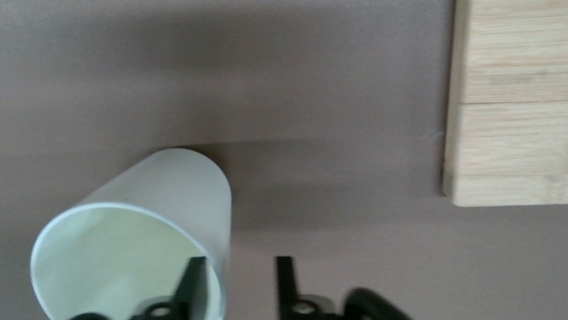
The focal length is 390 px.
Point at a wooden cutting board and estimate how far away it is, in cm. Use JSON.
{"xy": [514, 133], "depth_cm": 18.2}
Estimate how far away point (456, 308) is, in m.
0.234
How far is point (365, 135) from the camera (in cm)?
20.2
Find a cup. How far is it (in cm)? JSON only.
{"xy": [115, 252], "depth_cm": 18.7}
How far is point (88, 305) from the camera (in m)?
0.167
